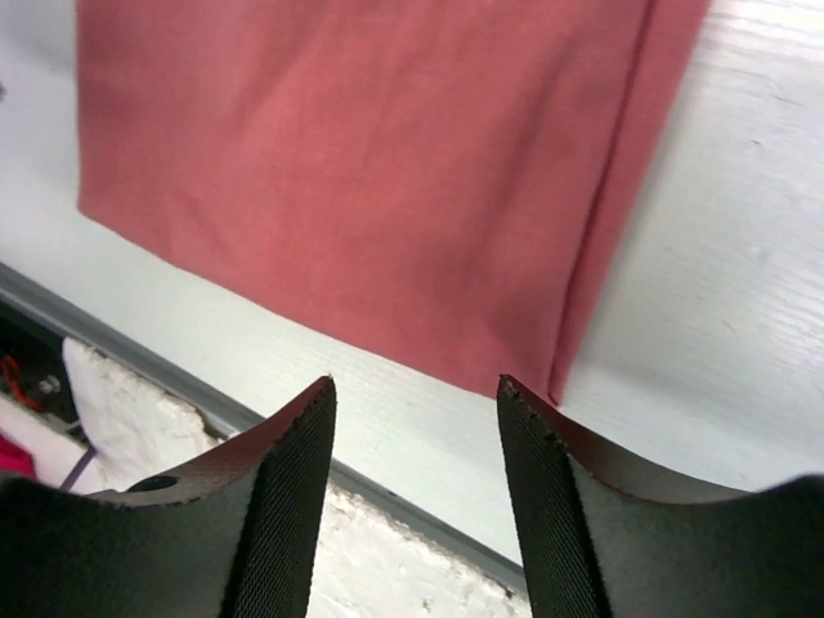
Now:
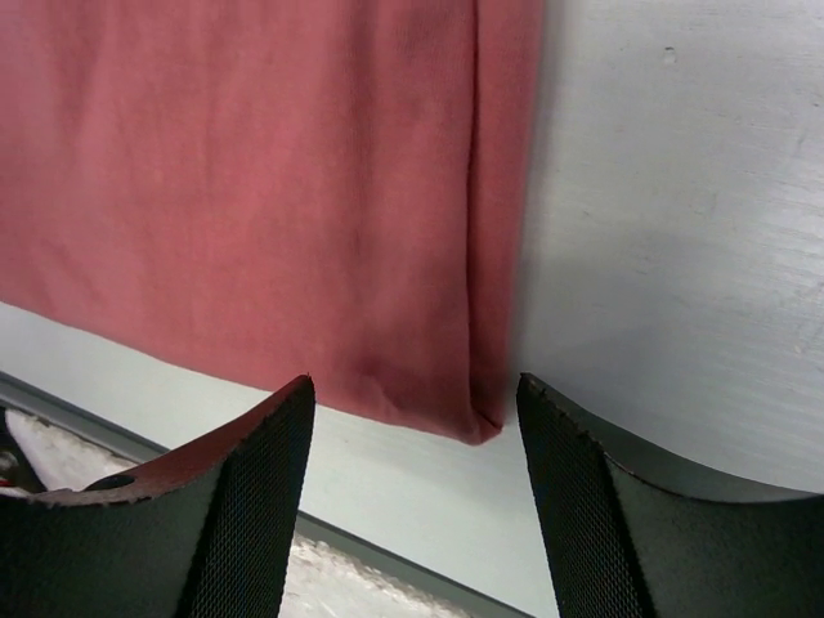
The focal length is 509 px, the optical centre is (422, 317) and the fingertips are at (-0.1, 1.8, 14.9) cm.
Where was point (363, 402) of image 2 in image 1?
[450, 369]
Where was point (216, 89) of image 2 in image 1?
[394, 100]
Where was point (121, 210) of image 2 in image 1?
[275, 178]
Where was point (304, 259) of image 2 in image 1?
[429, 245]
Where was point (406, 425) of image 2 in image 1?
[484, 394]
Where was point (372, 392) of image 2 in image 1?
[457, 362]
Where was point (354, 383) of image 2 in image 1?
[445, 353]
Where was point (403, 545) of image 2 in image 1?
[435, 504]
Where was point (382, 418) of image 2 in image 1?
[464, 385]
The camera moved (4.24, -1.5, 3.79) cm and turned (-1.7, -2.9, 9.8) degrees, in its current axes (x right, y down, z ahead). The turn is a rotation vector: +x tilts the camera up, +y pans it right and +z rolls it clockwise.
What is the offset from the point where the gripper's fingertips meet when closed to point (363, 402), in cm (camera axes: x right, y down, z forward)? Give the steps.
In image 1: (450, 369)
Lens distortion: small
Corrected for the turn = (450, 369) rotated by (1.7, 2.9, -9.8) degrees = (483, 346)
Disparity in x = 483 - 363 = 120 px
Pixels from centre = 483 - 422 = 61 px
Depth = (focal length × move right - pixels from centre × move ahead) / disparity = (509 × 4.24 - 61 × 3.79) / 120 = (2158.16 - 231.19) / 120 = 1926.97 / 120 = 16.1 cm
Right of the camera = (x - centre x) × depth / focal length = (363 - 422) × 16.1 / 509 = -1.9 cm
Down from the camera = (y - centre y) × depth / focal length = (402 - 317) × 16.1 / 509 = 2.7 cm
Offset = (right, down, depth) - fingertips = (-1.9, 2.7, 16.1) - (-0.1, 1.8, 14.9) = (-1.8, 0.9, 1.2) cm
Would the fingertips close on that exact spot? maybe
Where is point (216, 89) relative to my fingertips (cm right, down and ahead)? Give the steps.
In image 1: (394, 100)
Lens distortion: small
Corrected for the turn = (394, 100) rotated by (1.7, 2.9, -9.8) degrees = (381, 89)
Disparity in x = 381 - 216 = 165 px
Pixels from centre = 381 - 422 = -41 px
Depth = (focal length × move right - pixels from centre × move ahead) / disparity = (509 × 4.24 - (-41) × 3.79) / 165 = (2158.16 - (-155.39)) / 165 = 2313.55 / 165 = 14.0 cm
Right of the camera = (x - centre x) × depth / focal length = (216 - 422) × 14.0 / 509 = -5.7 cm
Down from the camera = (y - centre y) × depth / focal length = (89 - 317) × 14.0 / 509 = -6.3 cm
Offset = (right, down, depth) - fingertips = (-5.7, -6.3, 14.0) - (-0.1, 1.8, 14.9) = (-5.6, -8.1, -0.9) cm
Would the fingertips close on that exact spot? no
